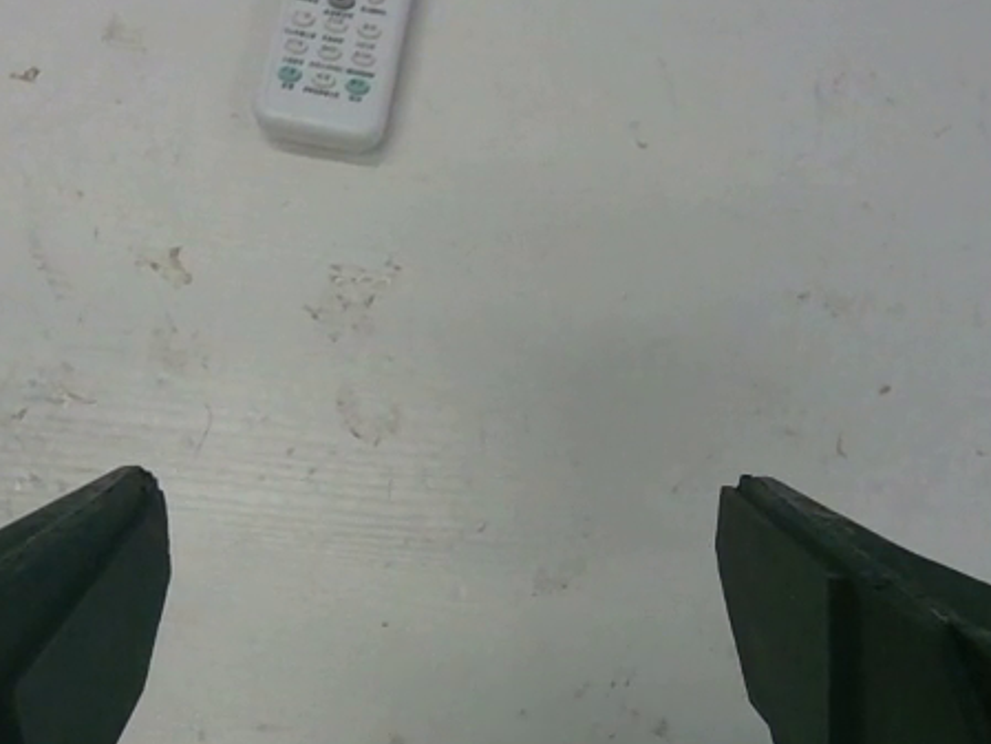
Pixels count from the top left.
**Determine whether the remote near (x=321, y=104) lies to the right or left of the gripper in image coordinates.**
left

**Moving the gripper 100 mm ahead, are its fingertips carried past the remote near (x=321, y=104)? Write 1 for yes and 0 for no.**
0

